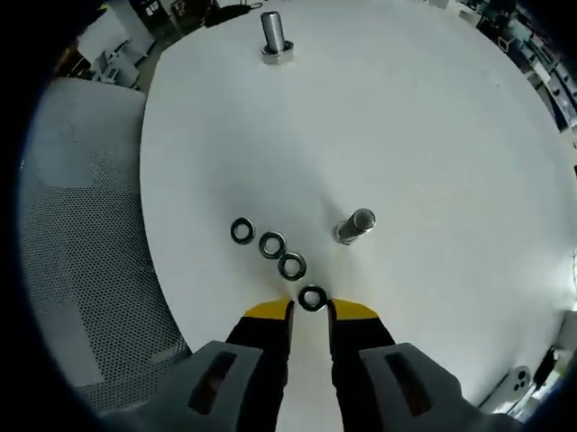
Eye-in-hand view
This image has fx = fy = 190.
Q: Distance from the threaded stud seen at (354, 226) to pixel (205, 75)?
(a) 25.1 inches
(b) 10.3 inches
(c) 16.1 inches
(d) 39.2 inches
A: b
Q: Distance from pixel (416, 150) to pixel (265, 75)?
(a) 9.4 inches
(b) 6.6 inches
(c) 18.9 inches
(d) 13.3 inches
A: b
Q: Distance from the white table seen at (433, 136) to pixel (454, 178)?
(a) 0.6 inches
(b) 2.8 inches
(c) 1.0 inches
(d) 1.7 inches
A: d
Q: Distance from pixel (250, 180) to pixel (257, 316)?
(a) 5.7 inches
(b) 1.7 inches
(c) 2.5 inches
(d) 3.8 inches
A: d
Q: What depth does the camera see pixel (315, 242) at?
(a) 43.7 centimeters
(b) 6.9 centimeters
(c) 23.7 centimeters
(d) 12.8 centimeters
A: d
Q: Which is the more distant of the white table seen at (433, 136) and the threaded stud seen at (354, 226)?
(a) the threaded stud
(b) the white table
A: b
